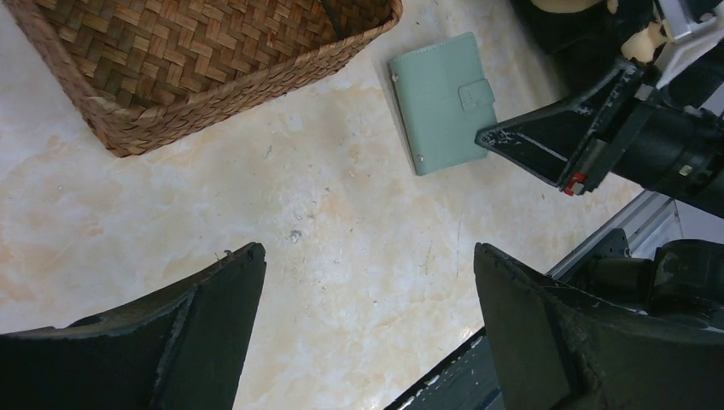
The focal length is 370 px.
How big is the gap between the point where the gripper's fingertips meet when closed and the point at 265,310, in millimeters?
142

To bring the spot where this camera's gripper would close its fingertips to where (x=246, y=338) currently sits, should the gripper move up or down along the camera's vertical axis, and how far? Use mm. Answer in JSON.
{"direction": "down", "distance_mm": 27}

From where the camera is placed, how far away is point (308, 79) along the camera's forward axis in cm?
25.9

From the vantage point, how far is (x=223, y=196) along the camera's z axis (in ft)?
0.812

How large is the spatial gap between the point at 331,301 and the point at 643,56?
1.247ft

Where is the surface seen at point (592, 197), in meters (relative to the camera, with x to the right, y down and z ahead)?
(0.310, -0.010, 0.506)

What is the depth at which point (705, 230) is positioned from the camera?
0.630m

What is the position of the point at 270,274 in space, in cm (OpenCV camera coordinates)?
(-6.9, 4.9, 26.2)

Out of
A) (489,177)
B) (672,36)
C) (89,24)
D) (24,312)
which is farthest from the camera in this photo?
(489,177)

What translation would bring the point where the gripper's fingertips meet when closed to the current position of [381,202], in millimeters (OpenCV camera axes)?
(11, -21, 167)

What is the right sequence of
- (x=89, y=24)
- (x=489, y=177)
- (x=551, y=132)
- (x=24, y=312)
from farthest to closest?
(x=489, y=177), (x=551, y=132), (x=89, y=24), (x=24, y=312)

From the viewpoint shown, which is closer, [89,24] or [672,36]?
[89,24]

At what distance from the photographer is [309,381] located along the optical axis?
0.895 feet

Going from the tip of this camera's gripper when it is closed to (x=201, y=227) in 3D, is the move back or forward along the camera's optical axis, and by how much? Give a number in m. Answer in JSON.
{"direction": "forward", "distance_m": 0.090}

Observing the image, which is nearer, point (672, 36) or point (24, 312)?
point (24, 312)

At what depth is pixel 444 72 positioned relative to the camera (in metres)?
0.314

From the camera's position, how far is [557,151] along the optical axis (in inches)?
11.73

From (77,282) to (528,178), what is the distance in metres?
0.423

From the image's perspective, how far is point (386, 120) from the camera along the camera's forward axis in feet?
1.062

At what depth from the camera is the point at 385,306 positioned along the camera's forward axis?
31.3 centimetres

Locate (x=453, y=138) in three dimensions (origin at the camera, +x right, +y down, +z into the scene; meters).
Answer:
(0.076, -0.059, 0.328)

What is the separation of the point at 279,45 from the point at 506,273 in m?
0.238

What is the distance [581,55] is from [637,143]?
20.9 cm

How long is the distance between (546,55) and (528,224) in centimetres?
21.9

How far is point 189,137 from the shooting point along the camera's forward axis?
238 mm

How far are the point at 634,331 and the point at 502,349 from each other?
0.059 m

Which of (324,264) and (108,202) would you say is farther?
(324,264)
